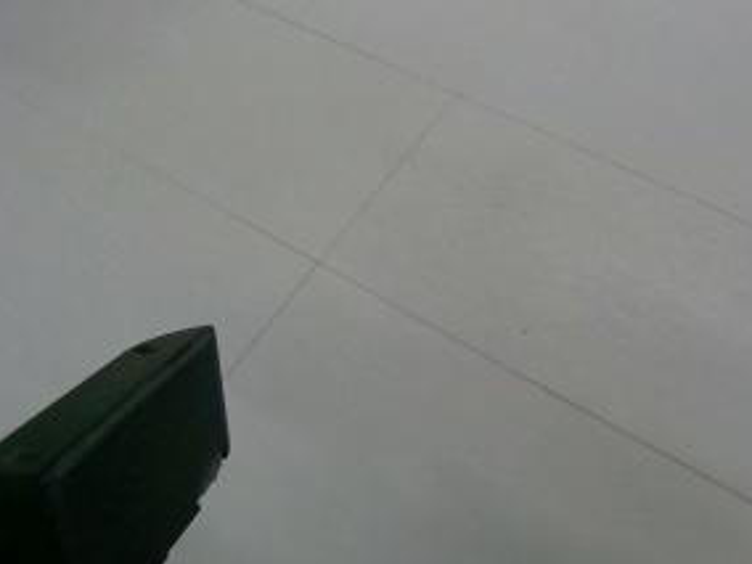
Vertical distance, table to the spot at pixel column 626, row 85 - 0.0 cm
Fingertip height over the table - 7.0 cm
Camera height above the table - 17.5 cm
